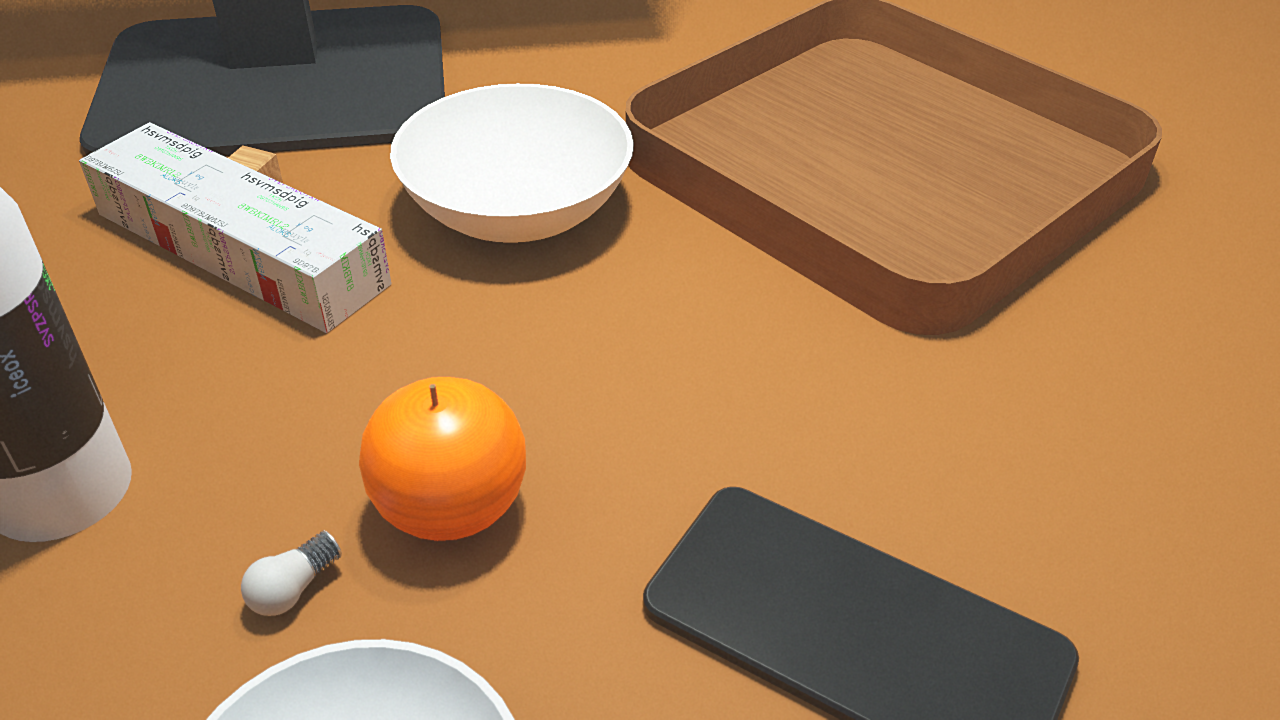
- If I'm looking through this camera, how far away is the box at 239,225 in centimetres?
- roughly 58.4 centimetres
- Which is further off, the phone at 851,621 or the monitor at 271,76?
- the monitor
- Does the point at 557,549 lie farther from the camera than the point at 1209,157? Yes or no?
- no
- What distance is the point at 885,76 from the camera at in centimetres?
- roughly 77.0 centimetres
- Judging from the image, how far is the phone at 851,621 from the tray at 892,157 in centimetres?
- roughly 34.3 centimetres
